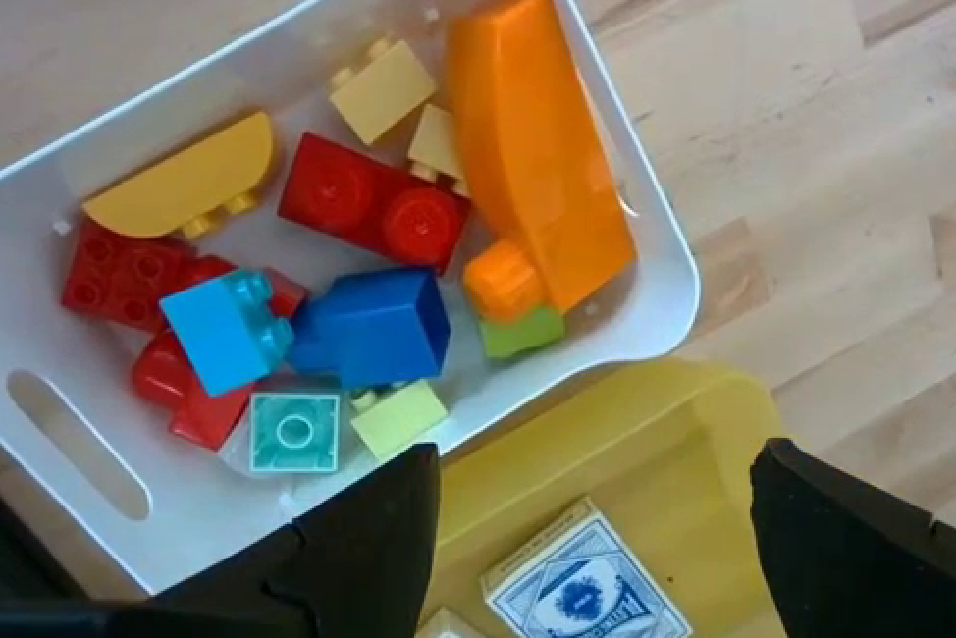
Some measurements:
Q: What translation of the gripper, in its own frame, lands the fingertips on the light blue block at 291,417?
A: Shift 0.102m to the left, 0.047m down and 0.118m forward.
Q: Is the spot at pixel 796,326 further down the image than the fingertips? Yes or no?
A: No.
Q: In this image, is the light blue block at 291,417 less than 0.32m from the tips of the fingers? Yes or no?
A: Yes
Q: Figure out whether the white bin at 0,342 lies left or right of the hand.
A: Confirmed: left.
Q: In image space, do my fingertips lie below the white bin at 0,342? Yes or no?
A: Yes.
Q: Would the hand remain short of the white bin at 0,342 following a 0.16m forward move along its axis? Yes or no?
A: No
